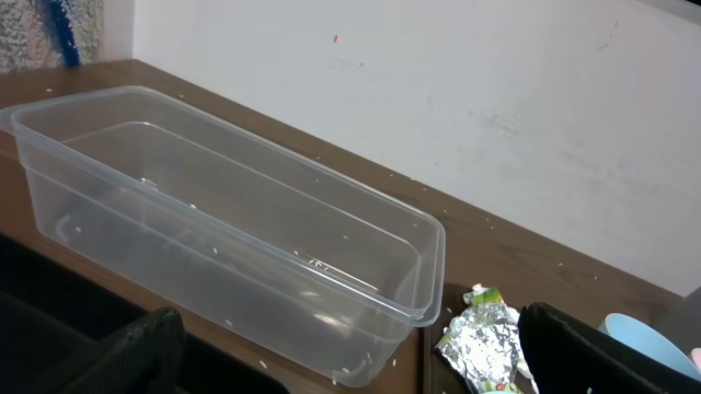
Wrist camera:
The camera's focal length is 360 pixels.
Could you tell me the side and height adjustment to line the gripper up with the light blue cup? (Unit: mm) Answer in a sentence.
Move the gripper 233 mm to the right and 163 mm down.
